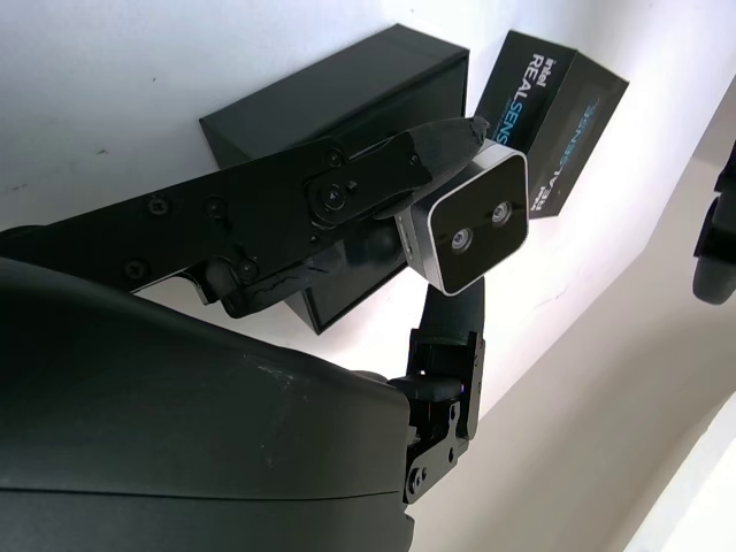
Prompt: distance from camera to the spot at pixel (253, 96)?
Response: 5.3 inches

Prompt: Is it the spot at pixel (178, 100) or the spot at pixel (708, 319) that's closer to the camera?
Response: the spot at pixel (178, 100)

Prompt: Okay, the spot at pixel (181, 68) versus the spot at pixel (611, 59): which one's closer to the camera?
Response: the spot at pixel (181, 68)

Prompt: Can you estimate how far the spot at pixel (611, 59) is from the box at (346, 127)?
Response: 11.3 inches

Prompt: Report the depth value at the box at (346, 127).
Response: 4.6 inches

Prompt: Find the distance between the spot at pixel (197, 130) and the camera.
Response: 5.4 inches

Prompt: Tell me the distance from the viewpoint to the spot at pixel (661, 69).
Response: 15.8 inches

